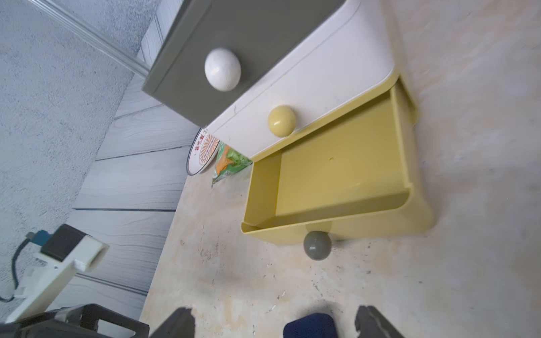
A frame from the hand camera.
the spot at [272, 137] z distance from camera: 27.6 cm
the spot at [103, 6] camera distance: 64.3 cm
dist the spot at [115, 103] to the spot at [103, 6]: 23.4 cm
